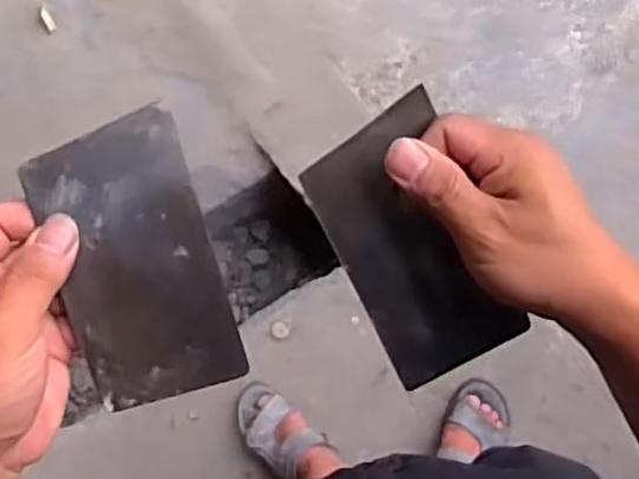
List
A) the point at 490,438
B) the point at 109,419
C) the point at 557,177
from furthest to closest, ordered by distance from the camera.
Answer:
the point at 109,419
the point at 490,438
the point at 557,177

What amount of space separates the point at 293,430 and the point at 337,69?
656mm

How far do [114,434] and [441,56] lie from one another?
91.5cm

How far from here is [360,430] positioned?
1408 mm

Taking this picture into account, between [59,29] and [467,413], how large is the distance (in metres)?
1.060

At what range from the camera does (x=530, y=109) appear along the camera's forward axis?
4.788 feet

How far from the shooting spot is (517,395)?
4.372 feet

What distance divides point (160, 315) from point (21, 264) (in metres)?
0.069

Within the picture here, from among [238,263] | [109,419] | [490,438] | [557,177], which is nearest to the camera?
[557,177]

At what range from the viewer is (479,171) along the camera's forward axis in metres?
0.358

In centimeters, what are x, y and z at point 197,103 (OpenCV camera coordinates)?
(-22.5, -25.0, 145.5)

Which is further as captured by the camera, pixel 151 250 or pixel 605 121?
pixel 605 121

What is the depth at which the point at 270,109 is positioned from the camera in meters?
1.478

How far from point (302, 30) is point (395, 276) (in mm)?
1153

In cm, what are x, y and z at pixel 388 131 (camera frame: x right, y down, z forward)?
(3.3, -5.2, 38.0)

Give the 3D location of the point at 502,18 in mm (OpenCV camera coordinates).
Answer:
(345, -418, 1500)

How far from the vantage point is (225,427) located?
1401 mm

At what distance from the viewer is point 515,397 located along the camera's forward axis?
133.5 centimetres

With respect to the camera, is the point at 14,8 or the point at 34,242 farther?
the point at 14,8

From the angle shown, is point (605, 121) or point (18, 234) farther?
point (605, 121)

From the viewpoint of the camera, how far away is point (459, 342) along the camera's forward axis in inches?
16.12

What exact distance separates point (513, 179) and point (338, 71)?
1.155 m

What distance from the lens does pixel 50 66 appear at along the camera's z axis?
5.151ft
